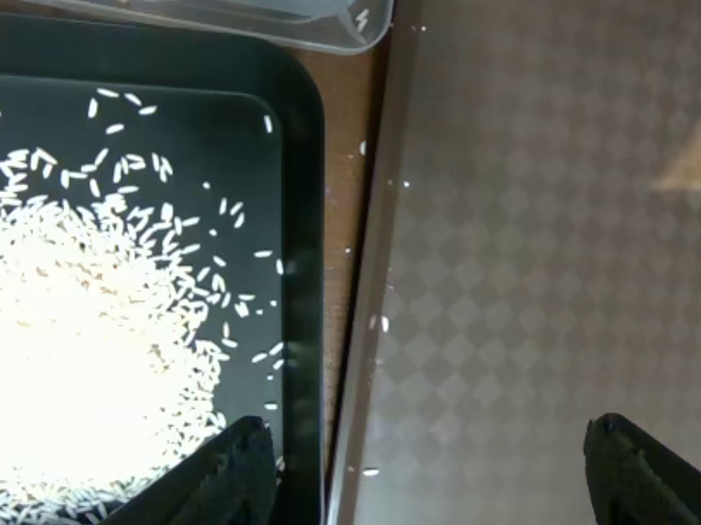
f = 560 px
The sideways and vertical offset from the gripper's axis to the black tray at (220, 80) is 77 mm left and 36 mm up.
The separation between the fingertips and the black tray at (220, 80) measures 169 mm.
